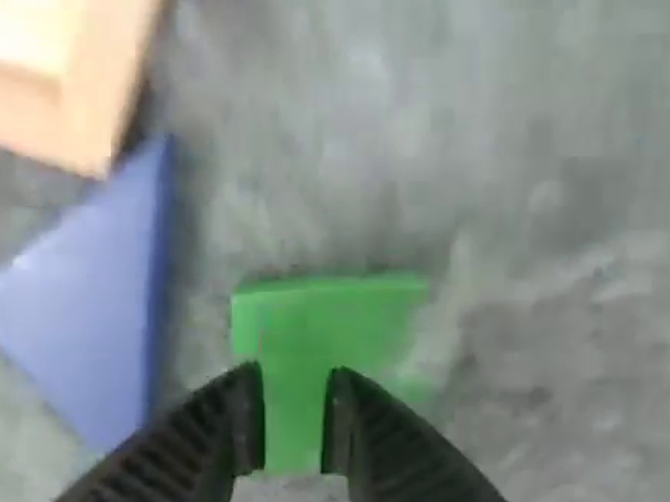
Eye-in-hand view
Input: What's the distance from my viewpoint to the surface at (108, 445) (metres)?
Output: 0.129
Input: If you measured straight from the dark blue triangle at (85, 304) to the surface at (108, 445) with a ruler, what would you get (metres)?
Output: 0.029
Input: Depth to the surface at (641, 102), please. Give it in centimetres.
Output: 13.1
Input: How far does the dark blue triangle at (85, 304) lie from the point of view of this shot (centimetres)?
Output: 12.1
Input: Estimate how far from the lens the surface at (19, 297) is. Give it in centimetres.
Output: 12.0
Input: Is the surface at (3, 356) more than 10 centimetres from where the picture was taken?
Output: Yes.
